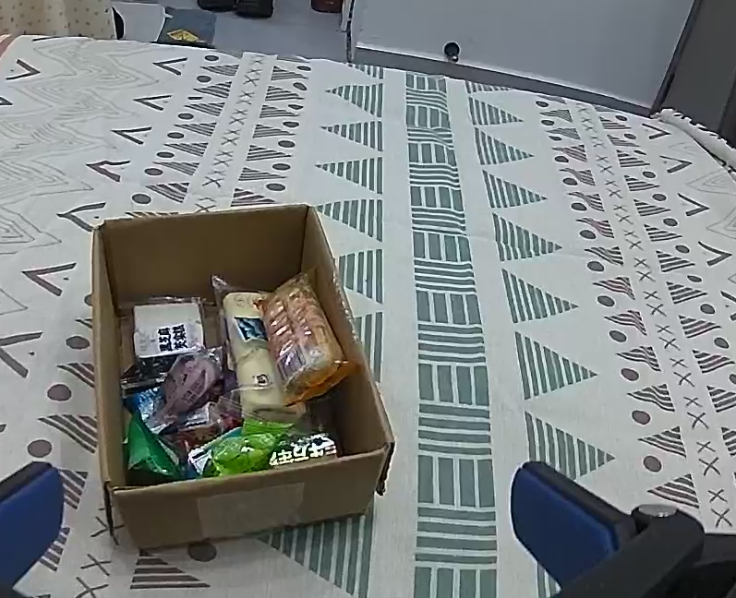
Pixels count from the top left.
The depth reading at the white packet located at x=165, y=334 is 0.447 m.
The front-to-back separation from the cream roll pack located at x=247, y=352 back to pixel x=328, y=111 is 0.343 m.
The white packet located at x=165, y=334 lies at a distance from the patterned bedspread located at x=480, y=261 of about 0.301 m.
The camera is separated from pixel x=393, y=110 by 0.800 m.
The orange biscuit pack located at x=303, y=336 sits 0.410 m from the camera.
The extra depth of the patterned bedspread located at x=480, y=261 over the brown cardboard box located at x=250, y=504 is 0.271 m.
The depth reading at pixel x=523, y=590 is 0.406 m.
